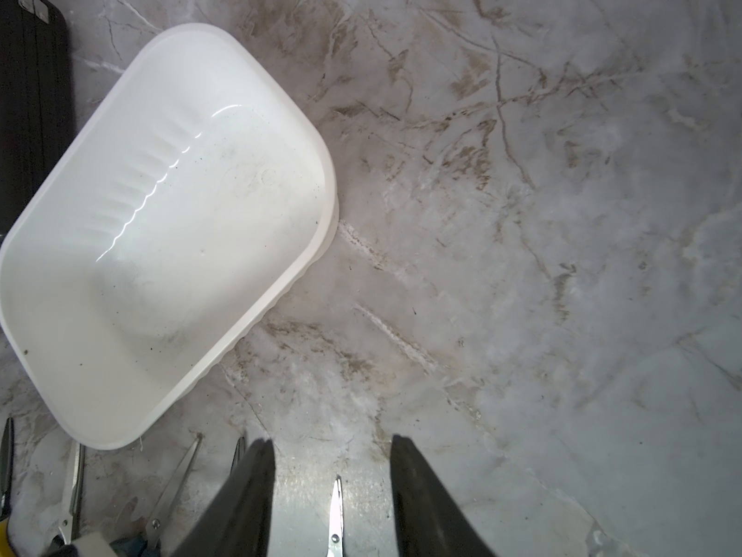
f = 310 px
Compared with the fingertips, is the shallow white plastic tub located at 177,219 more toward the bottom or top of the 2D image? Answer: Top.
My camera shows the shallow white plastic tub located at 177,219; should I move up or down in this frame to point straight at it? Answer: up
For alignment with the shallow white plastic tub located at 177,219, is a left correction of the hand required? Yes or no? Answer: Yes.
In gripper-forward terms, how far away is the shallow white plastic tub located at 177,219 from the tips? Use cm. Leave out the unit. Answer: 19.2
